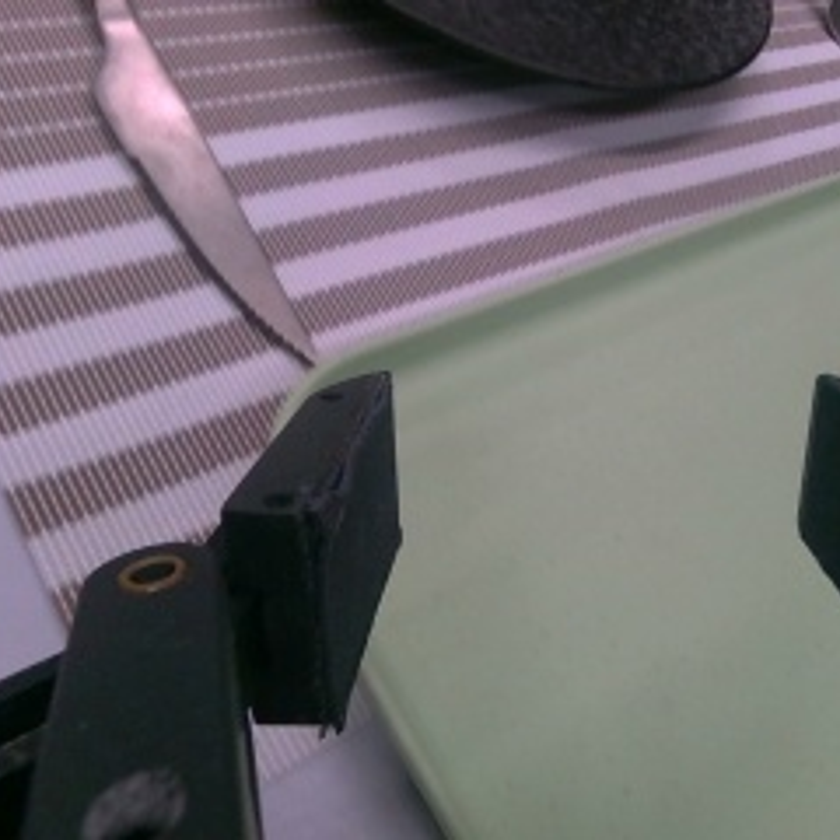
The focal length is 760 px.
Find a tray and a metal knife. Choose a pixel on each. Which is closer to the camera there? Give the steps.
Tray: pixel (635, 687), depth ≈ 16.3 cm
Metal knife: pixel (141, 103), depth ≈ 20.0 cm
Comparison: 16.3 < 20.0
Closer to the camera: tray
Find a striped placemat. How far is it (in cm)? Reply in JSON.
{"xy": [439, 176], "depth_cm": 22.4}
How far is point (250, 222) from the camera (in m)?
0.194
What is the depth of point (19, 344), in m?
0.158
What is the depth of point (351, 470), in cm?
8.0
